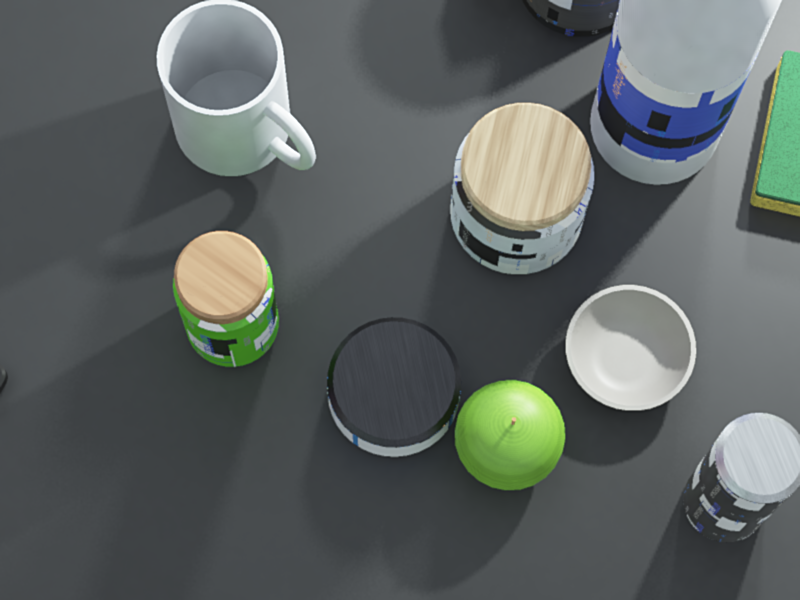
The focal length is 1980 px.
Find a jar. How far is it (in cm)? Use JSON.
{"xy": [521, 188], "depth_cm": 122.1}
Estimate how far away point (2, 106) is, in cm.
133.7
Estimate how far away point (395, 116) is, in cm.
133.8
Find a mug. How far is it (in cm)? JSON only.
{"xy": [228, 75], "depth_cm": 134.1}
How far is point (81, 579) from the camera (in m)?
1.244
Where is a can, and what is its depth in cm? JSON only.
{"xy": [394, 386], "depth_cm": 124.6}
